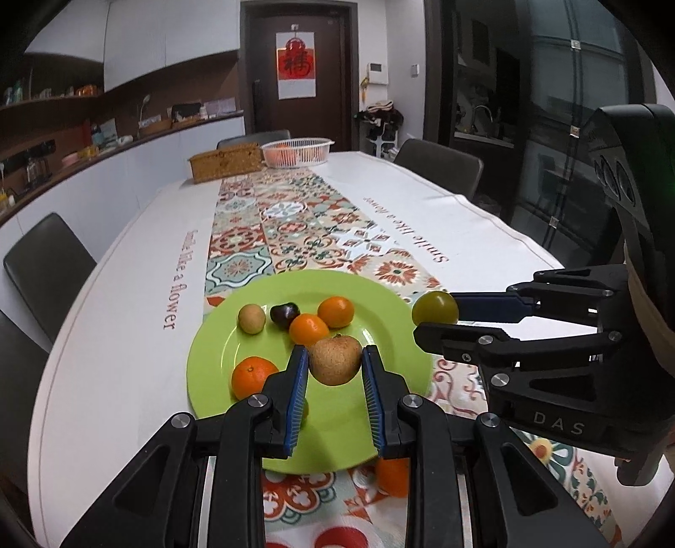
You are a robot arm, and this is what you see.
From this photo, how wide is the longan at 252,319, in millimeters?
28 millimeters
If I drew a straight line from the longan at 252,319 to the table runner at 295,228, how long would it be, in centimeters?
24.0 centimeters
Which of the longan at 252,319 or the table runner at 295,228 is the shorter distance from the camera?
the longan
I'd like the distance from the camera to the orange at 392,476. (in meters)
0.125 meters
